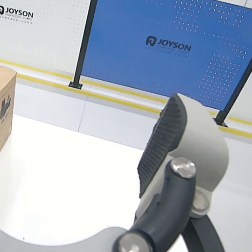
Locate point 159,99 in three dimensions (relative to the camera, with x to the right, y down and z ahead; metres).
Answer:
(0.313, -0.239, 2.475)

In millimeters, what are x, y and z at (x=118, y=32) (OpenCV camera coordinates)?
(-65, -843, 2100)

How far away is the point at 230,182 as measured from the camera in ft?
5.805

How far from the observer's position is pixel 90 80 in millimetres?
2394

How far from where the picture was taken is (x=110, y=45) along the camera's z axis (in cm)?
217.1

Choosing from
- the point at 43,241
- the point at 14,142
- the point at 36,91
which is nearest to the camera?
the point at 43,241

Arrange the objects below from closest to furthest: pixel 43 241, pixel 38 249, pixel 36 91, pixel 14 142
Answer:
pixel 38 249
pixel 43 241
pixel 14 142
pixel 36 91

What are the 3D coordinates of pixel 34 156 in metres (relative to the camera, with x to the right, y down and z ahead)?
(-0.198, 0.077, 0.469)

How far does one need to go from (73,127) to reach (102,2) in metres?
1.192

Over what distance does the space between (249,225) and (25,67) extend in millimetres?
2137

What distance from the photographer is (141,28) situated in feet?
6.847

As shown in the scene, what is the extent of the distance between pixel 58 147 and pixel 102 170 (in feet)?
0.358

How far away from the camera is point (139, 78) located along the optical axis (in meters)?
2.369

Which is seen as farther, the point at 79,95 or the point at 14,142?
the point at 79,95

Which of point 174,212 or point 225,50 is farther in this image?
point 225,50

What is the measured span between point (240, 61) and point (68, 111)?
1.649m

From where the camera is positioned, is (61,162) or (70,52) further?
(70,52)

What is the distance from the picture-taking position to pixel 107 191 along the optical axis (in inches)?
18.51

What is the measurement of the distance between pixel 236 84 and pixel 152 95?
0.772 metres

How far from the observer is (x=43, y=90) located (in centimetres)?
194.1

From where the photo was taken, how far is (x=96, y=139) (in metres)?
0.588

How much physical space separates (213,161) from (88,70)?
2318 millimetres

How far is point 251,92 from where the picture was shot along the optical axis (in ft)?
8.061
